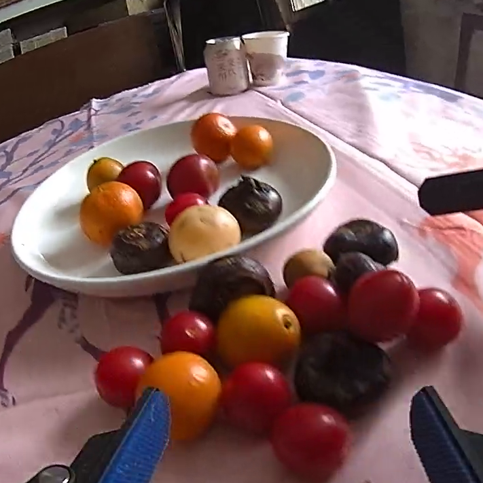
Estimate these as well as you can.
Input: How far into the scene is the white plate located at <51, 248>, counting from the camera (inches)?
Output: 11.1
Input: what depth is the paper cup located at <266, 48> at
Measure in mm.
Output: 570
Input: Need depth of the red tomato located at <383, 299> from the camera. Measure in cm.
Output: 16.9
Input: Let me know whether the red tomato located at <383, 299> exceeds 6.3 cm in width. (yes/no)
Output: no
